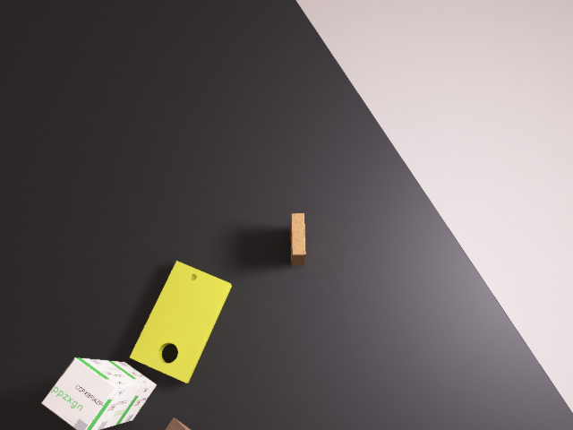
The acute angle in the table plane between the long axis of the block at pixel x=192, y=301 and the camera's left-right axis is 67°.
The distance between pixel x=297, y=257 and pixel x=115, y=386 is 31.1 cm.
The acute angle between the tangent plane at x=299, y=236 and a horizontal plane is 1°.
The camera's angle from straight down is 17°.
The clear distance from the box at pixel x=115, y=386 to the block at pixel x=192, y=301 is 1.2 cm.
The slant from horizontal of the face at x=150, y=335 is 0°.
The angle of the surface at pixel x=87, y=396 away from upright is 90°.
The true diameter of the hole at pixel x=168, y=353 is 3.0 cm.
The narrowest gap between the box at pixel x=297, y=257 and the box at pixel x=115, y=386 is 27.2 cm.
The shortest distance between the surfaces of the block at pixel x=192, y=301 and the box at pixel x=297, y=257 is 10.0 cm.
